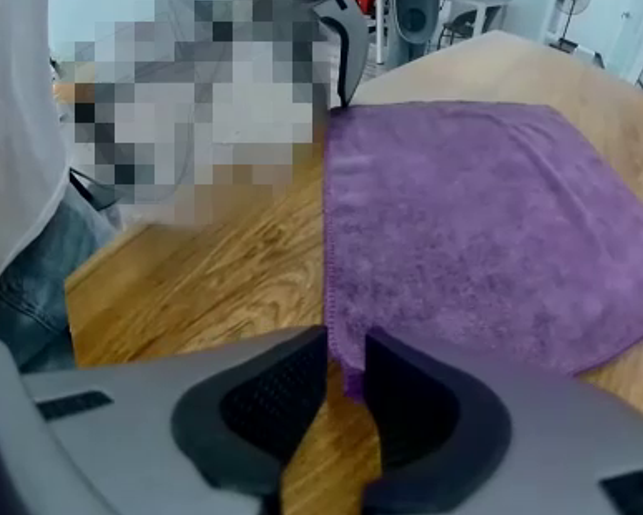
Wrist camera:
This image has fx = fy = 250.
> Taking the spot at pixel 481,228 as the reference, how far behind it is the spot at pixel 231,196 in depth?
5.2 cm
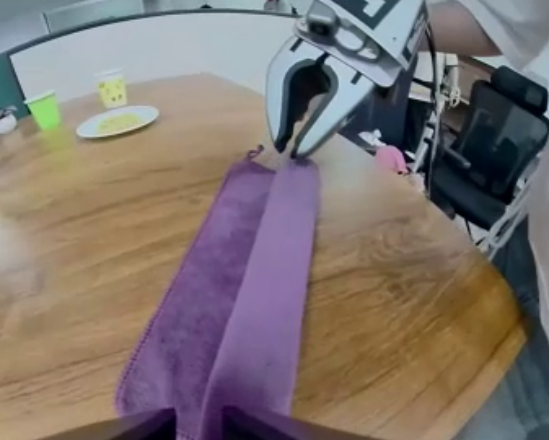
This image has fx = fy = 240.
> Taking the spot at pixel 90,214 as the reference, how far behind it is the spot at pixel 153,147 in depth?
12.4 cm
